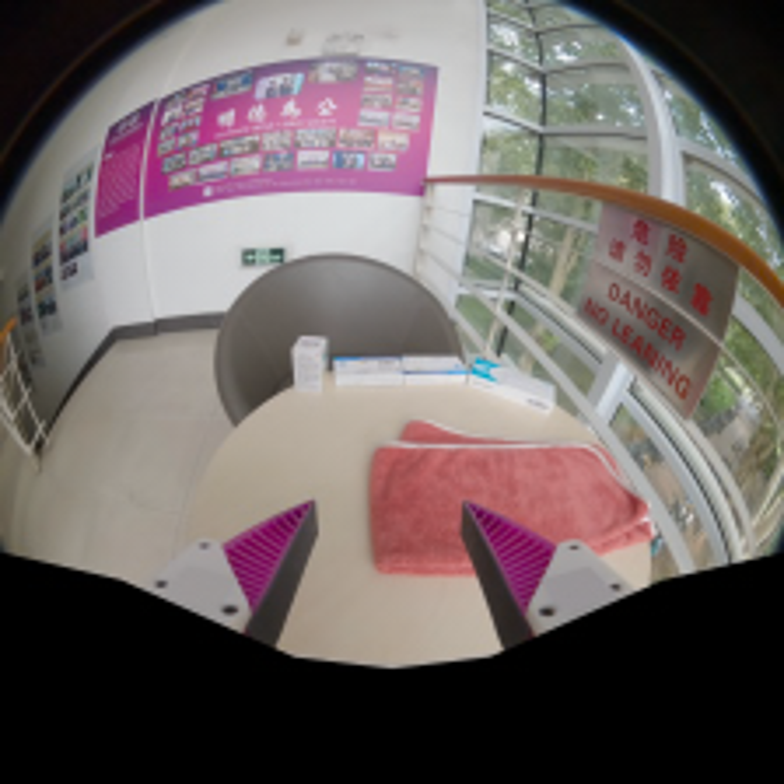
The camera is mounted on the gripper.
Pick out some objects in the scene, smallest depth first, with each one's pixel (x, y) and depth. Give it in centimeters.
red towel: [418, 491], 30.1 cm
small white box: [309, 351], 41.7 cm
white toothpaste box: [348, 369], 48.2 cm
white toothpaste box: [512, 383], 49.0 cm
white toothpaste box: [442, 369], 50.7 cm
gray chair: [365, 309], 106.9 cm
green exit sign: [250, 257], 192.3 cm

